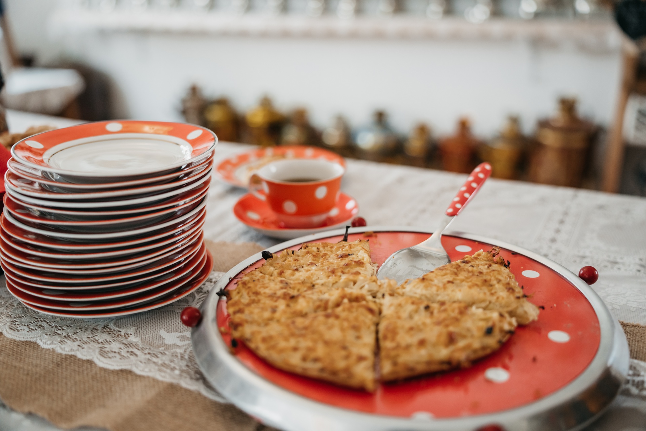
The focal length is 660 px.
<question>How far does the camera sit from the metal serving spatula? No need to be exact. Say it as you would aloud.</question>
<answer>Sixty-six centimetres</answer>
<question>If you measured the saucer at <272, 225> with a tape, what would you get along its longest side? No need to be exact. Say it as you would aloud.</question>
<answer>Fifteen centimetres</answer>
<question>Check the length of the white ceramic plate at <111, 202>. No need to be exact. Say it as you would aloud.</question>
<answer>Seventeen centimetres</answer>
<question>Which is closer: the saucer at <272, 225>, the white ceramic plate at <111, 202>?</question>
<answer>The white ceramic plate</answer>
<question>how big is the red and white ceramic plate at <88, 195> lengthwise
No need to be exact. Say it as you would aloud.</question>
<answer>Seventeen centimetres</answer>
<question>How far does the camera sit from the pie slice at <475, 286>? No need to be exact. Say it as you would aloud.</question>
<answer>Fifty-six centimetres</answer>
